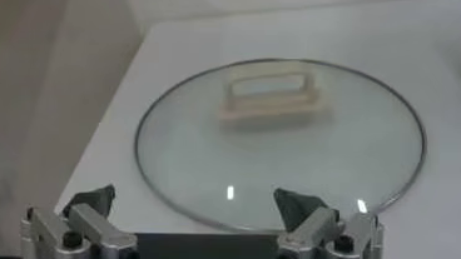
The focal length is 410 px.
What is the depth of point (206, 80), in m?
0.515
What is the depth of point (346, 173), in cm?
35.2
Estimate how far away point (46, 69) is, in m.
0.817
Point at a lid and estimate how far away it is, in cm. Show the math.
Position in the image: (267, 125)
Edge pixels: (135, 145), (425, 145)
Apparent size = 425 - 135 = 290 px
True size: about 27.2 cm
Distance = focal length * true size / apparent size = 410 * 27.2 / 290 = 38.5 cm
